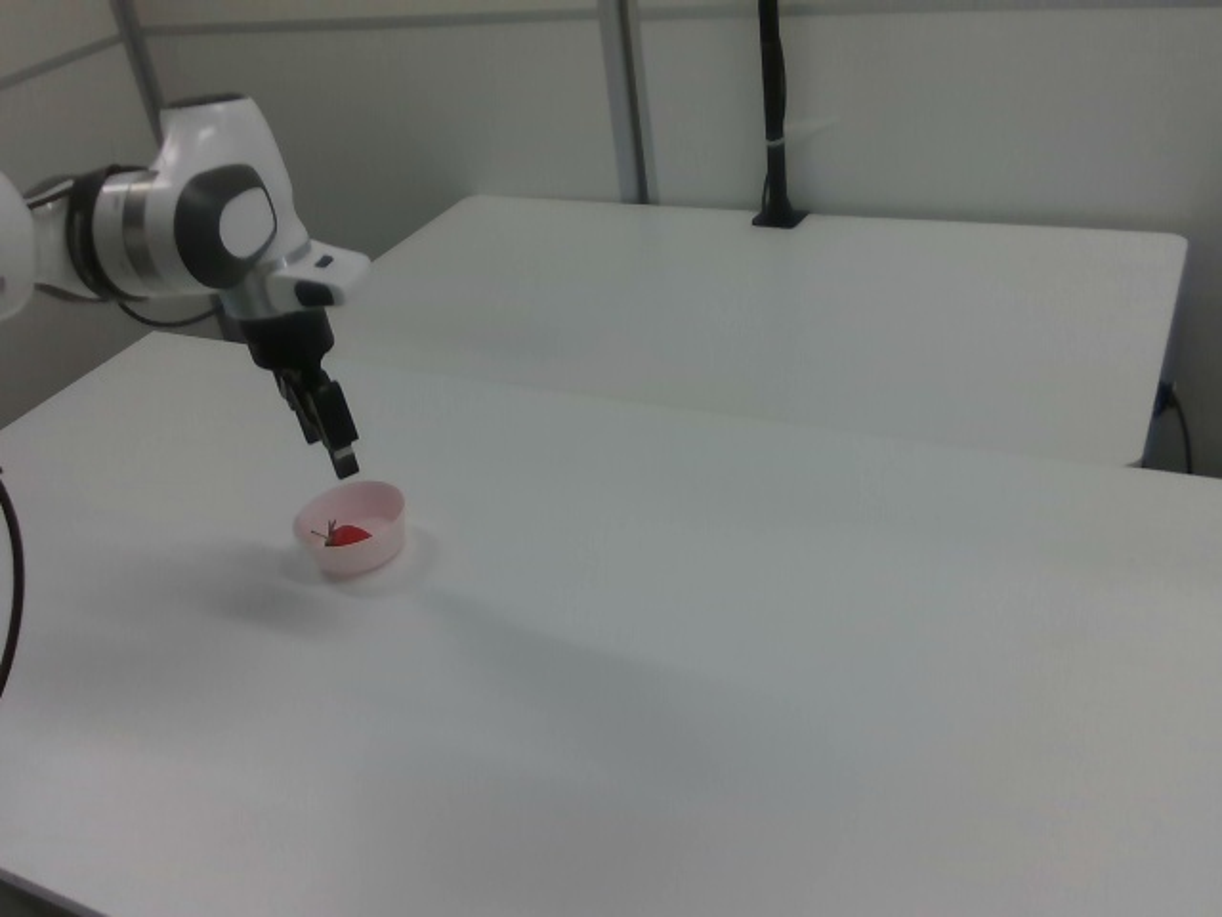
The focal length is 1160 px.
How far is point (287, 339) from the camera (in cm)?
102.2
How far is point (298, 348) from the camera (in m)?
1.030
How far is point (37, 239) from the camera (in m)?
0.708
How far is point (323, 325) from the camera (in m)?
1.048
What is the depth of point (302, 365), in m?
1.038
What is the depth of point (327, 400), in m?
1.029
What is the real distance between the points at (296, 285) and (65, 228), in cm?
18.2
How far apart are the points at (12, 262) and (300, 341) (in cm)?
35.3
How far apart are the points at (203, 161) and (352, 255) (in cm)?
16.0
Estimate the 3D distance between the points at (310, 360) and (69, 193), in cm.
23.7
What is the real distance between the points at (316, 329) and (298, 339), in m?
0.019
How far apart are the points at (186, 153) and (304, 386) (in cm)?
23.2
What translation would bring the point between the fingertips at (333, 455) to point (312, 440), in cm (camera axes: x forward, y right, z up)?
2.9, -2.8, 1.5
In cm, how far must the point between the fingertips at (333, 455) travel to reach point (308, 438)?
4.4
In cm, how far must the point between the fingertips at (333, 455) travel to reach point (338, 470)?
4.9
